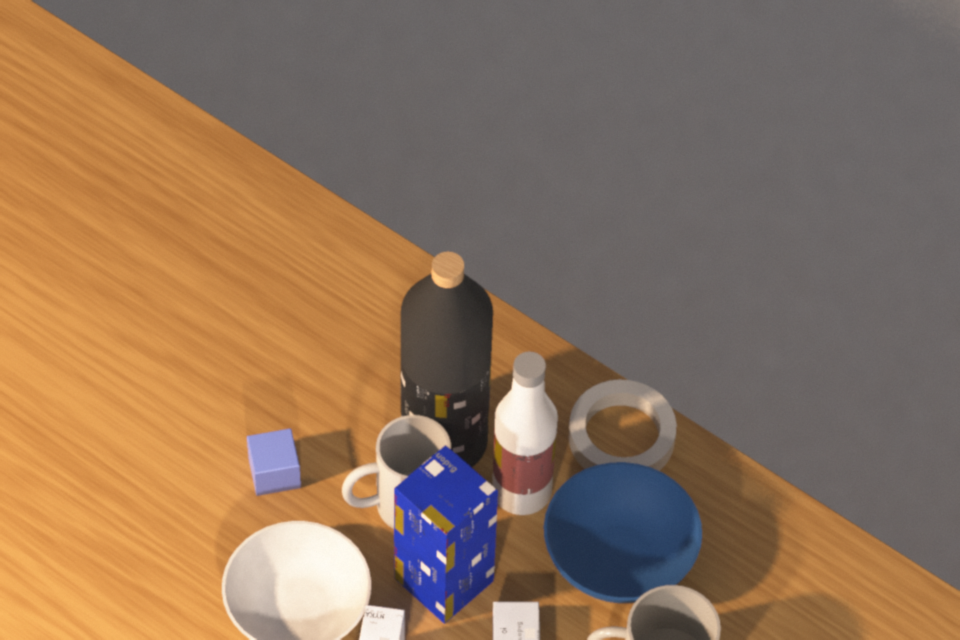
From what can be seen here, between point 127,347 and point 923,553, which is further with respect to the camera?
point 923,553

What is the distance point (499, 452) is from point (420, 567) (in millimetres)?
138

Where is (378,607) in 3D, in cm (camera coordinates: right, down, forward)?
(-9.6, 27.2, 300.3)

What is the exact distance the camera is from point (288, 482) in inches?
124.31

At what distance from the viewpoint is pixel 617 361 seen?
14.219ft

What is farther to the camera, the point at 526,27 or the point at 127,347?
the point at 526,27

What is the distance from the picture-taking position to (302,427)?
321.2 cm

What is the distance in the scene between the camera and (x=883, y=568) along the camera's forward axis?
3.136 m

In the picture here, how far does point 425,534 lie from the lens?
9.784 ft

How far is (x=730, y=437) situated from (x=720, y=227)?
1.128ft

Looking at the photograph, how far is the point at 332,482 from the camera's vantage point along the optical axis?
3.177 metres

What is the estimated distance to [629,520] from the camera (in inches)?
124.18

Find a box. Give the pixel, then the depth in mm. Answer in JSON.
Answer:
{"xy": [444, 533], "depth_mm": 2945}

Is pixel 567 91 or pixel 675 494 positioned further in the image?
pixel 567 91

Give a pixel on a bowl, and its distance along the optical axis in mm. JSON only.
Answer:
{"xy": [622, 531], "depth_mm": 3148}

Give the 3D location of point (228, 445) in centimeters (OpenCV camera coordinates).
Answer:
(-25.3, 12.6, 319.8)

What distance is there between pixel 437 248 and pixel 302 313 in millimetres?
1154

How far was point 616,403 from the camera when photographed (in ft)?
10.596

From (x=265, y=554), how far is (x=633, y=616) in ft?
1.214
